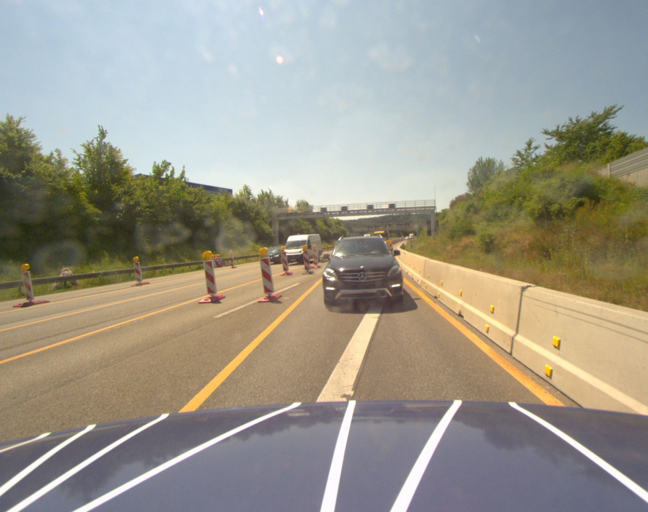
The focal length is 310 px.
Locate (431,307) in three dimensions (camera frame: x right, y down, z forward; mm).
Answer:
(2685, 1260, 7471)

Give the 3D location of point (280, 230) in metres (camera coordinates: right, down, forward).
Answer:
(-7.00, -4.39, 54.12)

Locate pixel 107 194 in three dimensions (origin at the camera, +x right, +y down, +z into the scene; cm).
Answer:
(-1875, -549, 2916)

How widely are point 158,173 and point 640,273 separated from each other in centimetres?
3827

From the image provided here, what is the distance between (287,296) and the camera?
1013 centimetres

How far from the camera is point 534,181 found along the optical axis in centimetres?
2006

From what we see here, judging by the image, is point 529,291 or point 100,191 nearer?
point 529,291

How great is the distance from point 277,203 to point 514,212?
184 ft

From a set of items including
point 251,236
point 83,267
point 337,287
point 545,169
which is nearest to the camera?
point 337,287

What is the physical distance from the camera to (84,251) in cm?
2526

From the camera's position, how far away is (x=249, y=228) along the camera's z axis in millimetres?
53866

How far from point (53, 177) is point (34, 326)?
20.1 metres

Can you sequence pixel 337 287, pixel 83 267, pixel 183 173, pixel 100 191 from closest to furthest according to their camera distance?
1. pixel 337 287
2. pixel 83 267
3. pixel 100 191
4. pixel 183 173

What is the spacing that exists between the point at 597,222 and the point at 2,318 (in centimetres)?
2187

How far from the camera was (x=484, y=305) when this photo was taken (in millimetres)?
4835

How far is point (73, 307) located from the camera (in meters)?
12.1

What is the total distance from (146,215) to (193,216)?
27.3 ft

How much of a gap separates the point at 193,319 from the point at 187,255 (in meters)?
26.9

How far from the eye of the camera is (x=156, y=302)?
1148 centimetres

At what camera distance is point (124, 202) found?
27.8 meters

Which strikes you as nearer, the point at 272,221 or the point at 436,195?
the point at 436,195

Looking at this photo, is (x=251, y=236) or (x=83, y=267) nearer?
(x=83, y=267)

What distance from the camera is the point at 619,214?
1188 centimetres
